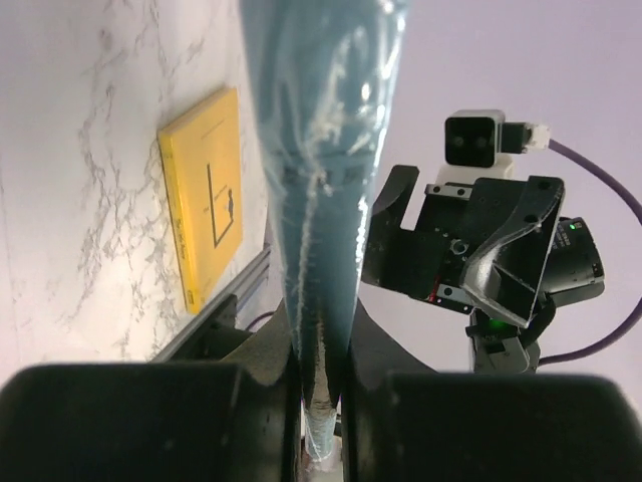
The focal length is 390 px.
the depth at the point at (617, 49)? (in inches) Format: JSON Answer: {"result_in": 24.1}
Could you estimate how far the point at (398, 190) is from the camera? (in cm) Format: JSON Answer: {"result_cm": 30.3}
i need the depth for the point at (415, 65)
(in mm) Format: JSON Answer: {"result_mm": 657}
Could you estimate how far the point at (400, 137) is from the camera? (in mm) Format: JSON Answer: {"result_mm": 694}
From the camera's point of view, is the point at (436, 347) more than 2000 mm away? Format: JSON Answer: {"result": false}
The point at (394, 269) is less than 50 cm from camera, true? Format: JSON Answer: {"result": true}
